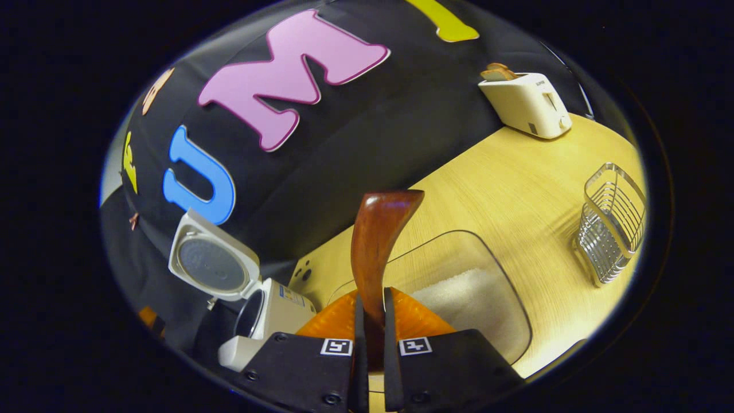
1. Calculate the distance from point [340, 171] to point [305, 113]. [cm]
18.0
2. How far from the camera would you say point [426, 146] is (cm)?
40.7
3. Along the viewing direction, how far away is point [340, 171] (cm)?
43.1
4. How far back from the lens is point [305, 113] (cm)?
30.7
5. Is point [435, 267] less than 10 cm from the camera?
No
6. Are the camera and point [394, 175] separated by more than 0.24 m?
Yes
